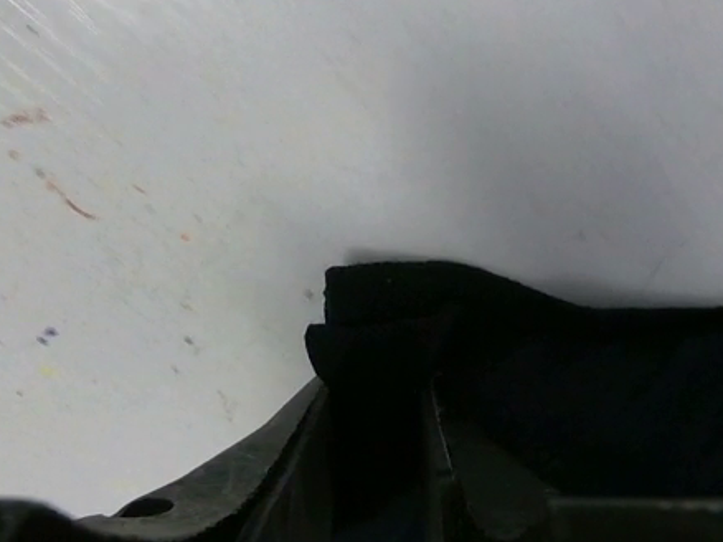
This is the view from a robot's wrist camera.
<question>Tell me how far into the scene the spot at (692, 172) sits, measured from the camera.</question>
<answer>About 0.116 meters.</answer>
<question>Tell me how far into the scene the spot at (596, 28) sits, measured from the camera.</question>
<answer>About 0.105 meters.</answer>
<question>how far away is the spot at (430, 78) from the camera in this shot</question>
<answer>About 0.113 meters.</answer>
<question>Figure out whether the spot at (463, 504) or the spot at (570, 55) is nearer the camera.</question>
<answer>The spot at (463, 504).</answer>
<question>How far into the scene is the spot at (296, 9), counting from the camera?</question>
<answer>About 0.109 meters.</answer>
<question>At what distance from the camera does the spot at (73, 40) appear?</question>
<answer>About 0.116 meters.</answer>
